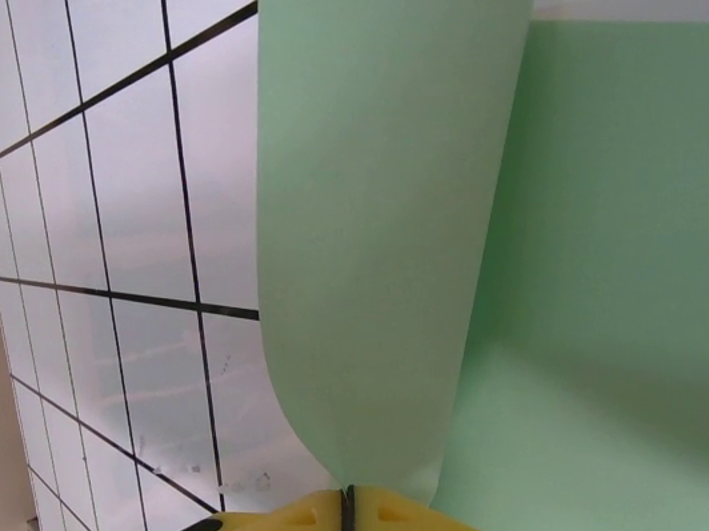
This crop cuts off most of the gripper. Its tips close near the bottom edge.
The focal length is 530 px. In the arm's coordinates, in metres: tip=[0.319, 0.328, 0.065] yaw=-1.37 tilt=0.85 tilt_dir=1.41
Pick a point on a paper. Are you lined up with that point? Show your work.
Paper: at (608, 438)
Spot straight below the gripper: (503, 435)
Offset right in the image ≈ 0.024 m
Offset up in the image ≈ 0.005 m
Image right, in the arm's axes = (cos(yaw), sin(yaw)) = (cos(-1.37), sin(-1.37)) = (0.199, -0.980)
Image up, in the arm's axes = (-sin(yaw), cos(yaw)) = (0.980, 0.199)
Move = offset right × image right + offset up × image up = 0.024 × (0.199, -0.980) + 0.005 × (0.980, 0.199) = (0.010, -0.023) m
New position = tip + move = (0.319, 0.328) + (0.010, -0.023) = (0.329, 0.305) m
Length of the move = √(0.010² + (-0.023)²) = 0.025 m
Lined up (within 0.02 m)? 0.025 ≥ 0.02, so no
